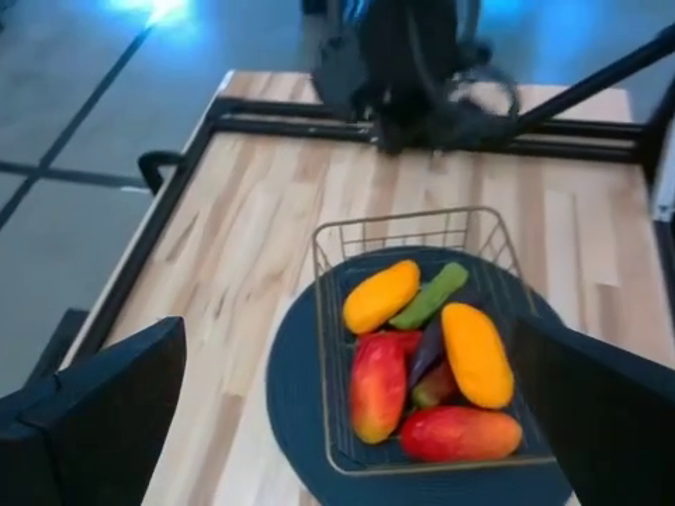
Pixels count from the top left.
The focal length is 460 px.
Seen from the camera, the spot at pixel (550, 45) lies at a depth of 240 centimetres.
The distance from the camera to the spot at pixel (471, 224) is 70 centimetres.
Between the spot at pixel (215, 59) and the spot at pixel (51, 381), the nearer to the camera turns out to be the spot at pixel (51, 381).
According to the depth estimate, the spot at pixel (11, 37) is 293 centimetres from the camera.
